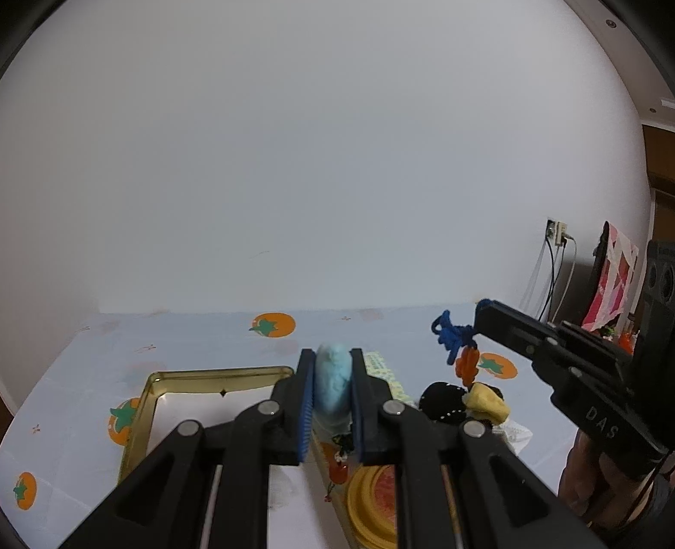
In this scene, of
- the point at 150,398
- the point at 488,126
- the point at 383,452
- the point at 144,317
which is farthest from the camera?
the point at 488,126

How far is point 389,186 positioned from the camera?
0.52 m

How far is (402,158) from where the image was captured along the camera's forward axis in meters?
0.50

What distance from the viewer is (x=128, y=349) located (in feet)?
1.11

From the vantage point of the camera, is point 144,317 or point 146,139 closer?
point 146,139

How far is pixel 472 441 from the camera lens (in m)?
0.06

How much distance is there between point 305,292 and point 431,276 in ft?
1.00

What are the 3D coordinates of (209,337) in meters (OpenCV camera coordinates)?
(-0.227, 0.109, 0.420)

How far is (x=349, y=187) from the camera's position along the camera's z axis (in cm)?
49.7

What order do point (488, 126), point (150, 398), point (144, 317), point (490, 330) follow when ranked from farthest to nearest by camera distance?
1. point (488, 126)
2. point (144, 317)
3. point (150, 398)
4. point (490, 330)

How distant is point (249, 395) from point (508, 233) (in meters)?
0.75

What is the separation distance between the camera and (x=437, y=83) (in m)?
0.45

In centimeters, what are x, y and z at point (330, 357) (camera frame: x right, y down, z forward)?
(-0.3, 3.3, 10.2)

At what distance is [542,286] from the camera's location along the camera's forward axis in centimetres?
77.5

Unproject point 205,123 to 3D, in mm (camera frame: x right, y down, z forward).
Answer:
(-238, -281, 384)

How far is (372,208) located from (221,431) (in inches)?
19.85

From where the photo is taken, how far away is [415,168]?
0.52 metres

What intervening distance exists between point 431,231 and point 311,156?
312 mm

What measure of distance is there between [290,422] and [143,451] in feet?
0.80

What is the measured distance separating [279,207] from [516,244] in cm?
68.2

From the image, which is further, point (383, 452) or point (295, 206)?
point (295, 206)

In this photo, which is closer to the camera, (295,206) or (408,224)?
(295,206)

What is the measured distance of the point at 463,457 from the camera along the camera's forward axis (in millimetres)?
53
